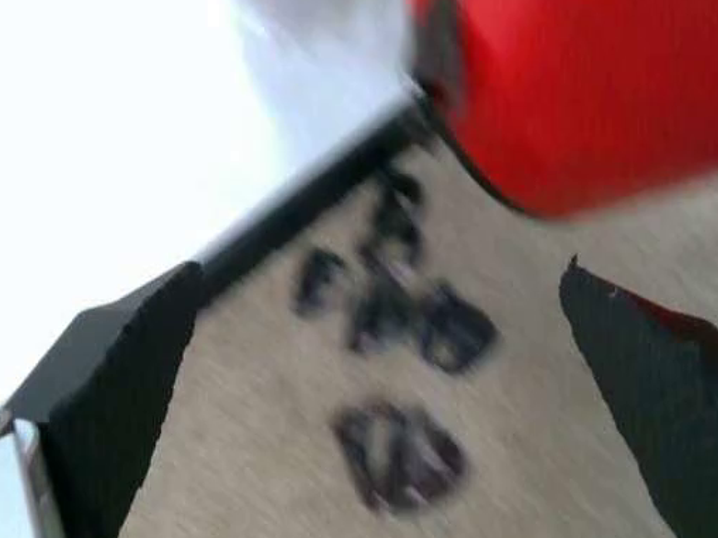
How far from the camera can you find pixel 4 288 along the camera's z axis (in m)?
0.329

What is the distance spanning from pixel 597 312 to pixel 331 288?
36.2 centimetres

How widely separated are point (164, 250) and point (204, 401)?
0.387ft

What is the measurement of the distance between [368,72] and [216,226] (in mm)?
169

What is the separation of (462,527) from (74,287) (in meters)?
0.336

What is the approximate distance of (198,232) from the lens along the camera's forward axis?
1.309 ft

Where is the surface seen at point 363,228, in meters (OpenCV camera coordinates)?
(0.005, -0.032, 0.487)

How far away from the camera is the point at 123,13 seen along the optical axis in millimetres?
286

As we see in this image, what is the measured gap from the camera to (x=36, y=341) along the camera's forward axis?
0.364 m

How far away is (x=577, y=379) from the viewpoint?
379 mm

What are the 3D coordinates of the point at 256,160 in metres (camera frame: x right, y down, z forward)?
(-0.088, -0.070, 0.393)

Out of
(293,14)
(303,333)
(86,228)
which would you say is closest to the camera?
(293,14)

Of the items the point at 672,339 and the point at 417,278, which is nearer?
the point at 672,339

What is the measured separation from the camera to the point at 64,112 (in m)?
0.295

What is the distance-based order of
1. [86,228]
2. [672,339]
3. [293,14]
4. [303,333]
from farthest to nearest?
[303,333], [86,228], [293,14], [672,339]

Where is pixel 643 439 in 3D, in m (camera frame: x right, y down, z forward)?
(0.059, 0.027, 0.096)

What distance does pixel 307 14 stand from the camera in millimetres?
273

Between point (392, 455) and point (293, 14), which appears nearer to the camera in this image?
point (293, 14)

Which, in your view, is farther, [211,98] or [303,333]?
[303,333]

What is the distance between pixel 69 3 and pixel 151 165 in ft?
0.324

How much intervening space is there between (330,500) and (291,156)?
22.4 cm

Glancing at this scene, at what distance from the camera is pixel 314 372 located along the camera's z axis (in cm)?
42.7

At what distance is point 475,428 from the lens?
377mm
